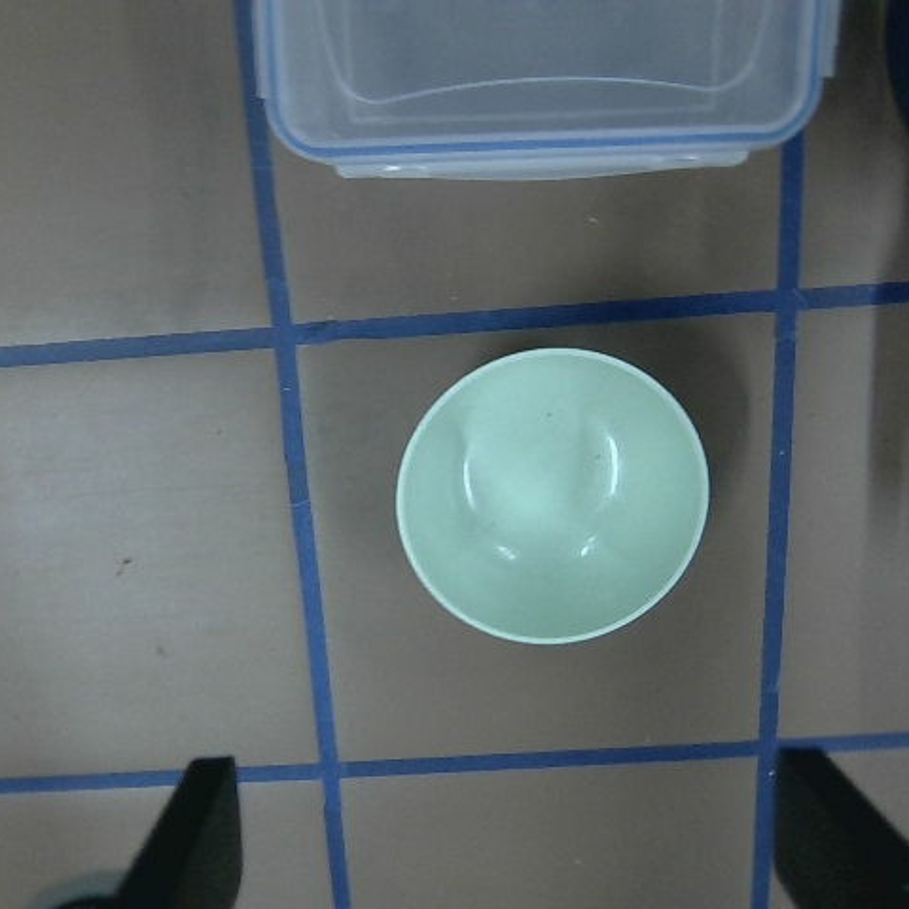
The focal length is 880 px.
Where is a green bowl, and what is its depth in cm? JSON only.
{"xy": [555, 478], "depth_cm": 43.0}
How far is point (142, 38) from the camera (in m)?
0.39
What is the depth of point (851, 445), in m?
0.43
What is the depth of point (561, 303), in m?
0.41
